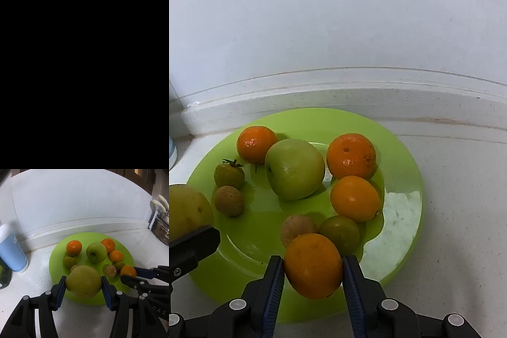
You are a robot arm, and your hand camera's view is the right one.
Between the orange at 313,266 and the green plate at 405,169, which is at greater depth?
The green plate.
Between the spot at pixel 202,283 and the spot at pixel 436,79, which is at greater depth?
The spot at pixel 436,79.
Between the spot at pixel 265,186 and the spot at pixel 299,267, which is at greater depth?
The spot at pixel 265,186.
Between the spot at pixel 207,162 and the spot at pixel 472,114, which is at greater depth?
The spot at pixel 472,114.
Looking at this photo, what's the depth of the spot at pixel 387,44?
About 217 millimeters.
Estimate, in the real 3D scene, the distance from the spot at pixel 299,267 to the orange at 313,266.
About 8 millimeters.
